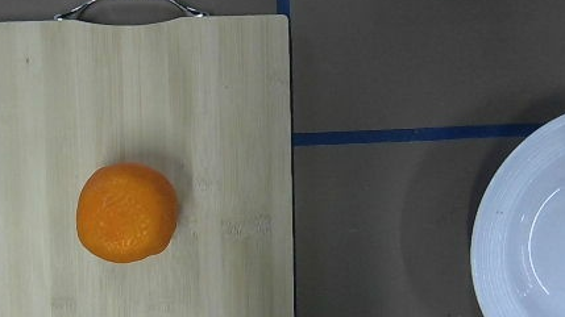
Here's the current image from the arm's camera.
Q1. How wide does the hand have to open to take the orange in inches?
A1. 2.7 inches

